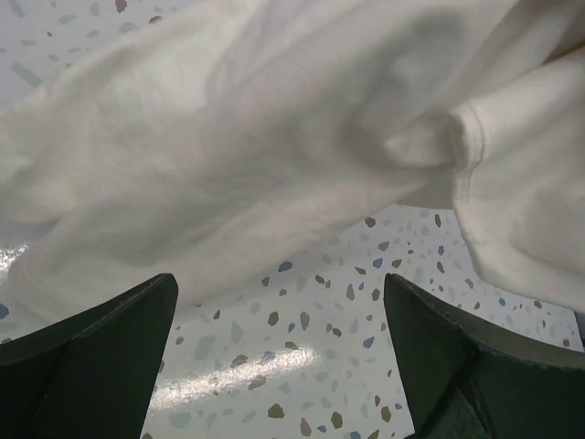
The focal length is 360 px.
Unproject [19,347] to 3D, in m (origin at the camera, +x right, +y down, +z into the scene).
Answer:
(-0.062, 0.028, 0.078)

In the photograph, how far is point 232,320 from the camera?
37.8 centimetres

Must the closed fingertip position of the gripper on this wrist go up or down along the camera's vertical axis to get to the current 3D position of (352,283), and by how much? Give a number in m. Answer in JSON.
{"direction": "down", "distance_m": 0.052}

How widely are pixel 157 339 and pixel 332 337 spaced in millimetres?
325

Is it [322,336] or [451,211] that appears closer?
[322,336]

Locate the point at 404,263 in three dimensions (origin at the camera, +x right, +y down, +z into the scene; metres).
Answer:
(0.148, 0.058, 0.495)

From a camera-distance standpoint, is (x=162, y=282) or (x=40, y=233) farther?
(x=40, y=233)

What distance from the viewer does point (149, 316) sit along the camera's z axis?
0.393ft

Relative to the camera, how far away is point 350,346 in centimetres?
43.3

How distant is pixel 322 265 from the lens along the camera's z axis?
0.439m

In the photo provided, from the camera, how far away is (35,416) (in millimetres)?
68

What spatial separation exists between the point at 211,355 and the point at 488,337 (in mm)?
329

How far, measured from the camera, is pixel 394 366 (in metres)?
0.455

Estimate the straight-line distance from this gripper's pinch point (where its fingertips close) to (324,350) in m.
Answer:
0.299

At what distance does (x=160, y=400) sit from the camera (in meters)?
0.334

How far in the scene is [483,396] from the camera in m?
0.072

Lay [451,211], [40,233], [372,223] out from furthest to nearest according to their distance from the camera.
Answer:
[451,211] → [372,223] → [40,233]

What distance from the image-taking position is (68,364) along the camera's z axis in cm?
7.7

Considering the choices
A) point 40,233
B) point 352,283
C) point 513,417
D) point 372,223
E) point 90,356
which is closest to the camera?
point 513,417

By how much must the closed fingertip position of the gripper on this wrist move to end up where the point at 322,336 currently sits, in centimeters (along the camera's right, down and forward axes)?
(3.6, 11.0, 27.2)

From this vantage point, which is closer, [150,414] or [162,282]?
[162,282]

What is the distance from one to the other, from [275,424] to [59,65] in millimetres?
431

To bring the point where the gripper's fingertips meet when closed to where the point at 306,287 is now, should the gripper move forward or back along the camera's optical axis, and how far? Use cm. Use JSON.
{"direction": "forward", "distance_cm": 27.5}

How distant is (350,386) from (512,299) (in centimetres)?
33.6

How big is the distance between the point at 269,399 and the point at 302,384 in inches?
1.60

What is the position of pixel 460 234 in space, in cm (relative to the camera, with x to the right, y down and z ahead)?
(25.4, 1.9, 55.6)
